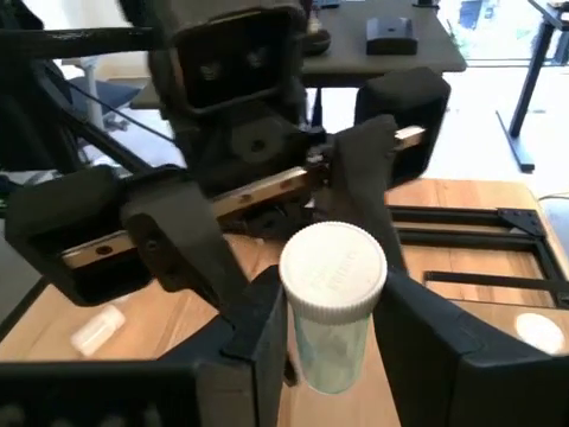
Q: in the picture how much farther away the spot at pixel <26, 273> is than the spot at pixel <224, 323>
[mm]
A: 1663 millimeters
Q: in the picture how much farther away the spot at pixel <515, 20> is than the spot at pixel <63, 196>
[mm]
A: 2814 millimeters
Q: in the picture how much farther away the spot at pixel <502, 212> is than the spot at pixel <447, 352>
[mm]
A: 539 millimeters
